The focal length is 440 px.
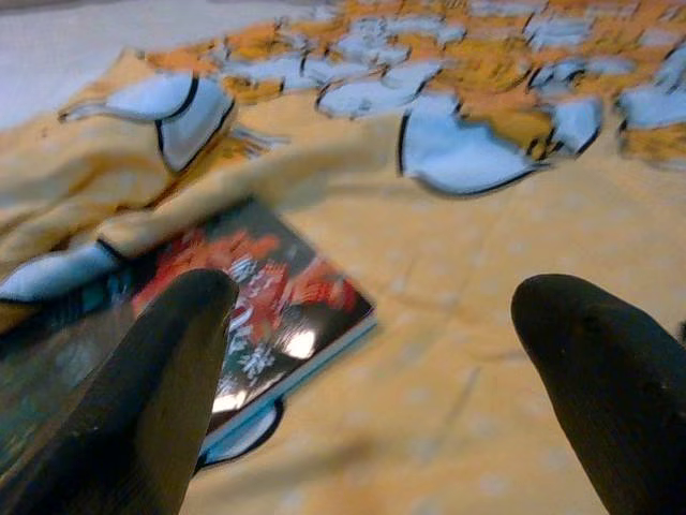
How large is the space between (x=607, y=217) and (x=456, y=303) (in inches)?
5.60

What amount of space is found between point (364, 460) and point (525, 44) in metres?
0.72

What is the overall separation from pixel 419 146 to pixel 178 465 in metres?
0.34

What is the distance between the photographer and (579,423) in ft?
0.26

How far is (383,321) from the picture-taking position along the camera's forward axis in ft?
0.78

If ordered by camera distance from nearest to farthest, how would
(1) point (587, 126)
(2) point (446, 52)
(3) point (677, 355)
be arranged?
(3) point (677, 355)
(1) point (587, 126)
(2) point (446, 52)

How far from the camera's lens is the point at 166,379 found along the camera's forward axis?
6.3 centimetres

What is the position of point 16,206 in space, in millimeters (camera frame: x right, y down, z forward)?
(-218, -30, 285)

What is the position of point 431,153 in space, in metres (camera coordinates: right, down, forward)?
(0.074, -0.083, 0.364)

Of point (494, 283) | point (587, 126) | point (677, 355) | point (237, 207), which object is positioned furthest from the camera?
point (587, 126)

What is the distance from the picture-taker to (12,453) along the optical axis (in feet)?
0.69

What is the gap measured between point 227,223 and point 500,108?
27.8 centimetres

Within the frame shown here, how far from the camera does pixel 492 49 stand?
2.236 ft

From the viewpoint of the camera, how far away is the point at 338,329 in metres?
0.23

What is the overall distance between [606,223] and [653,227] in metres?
0.03

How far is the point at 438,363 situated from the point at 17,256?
0.879 ft

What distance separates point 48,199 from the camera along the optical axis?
294mm

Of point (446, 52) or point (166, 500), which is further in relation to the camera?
point (446, 52)

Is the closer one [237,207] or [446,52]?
[237,207]

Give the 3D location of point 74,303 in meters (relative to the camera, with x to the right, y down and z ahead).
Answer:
(-0.166, 0.031, 0.264)

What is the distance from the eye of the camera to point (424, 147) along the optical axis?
36.8 centimetres

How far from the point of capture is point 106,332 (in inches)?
9.88

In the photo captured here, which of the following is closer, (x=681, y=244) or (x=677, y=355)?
(x=677, y=355)
